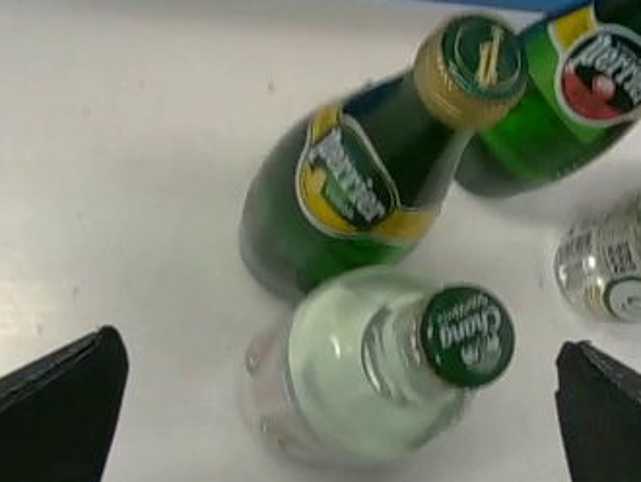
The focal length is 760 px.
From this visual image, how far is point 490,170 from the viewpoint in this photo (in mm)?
369

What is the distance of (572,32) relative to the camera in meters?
0.30

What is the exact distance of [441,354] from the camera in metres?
0.19

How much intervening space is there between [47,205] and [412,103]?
190mm

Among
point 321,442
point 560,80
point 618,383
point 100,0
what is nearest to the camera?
point 618,383

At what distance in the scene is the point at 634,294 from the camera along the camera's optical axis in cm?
34.9

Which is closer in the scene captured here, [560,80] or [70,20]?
[560,80]

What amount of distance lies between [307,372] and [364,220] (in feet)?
0.17

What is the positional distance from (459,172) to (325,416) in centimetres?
19.2

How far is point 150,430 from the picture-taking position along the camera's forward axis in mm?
324

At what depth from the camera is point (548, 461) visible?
372mm

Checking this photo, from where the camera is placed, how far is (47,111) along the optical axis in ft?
1.14

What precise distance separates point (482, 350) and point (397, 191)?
0.219 ft

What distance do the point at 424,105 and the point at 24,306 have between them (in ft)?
0.66

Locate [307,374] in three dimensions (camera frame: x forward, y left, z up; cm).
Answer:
(23.7, 0.4, -4.1)

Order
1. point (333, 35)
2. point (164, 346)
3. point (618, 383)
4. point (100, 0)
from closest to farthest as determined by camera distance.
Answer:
1. point (618, 383)
2. point (164, 346)
3. point (100, 0)
4. point (333, 35)

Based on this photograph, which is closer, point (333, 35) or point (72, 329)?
point (72, 329)

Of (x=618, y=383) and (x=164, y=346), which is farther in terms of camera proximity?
(x=164, y=346)

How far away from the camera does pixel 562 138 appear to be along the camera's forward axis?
322mm

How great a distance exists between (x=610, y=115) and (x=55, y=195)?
0.776 feet

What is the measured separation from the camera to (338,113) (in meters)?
0.25

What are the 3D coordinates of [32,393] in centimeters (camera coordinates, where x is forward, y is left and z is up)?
(11.2, 4.2, -2.2)

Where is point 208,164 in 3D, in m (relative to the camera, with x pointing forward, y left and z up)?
(0.361, 0.052, 0.036)
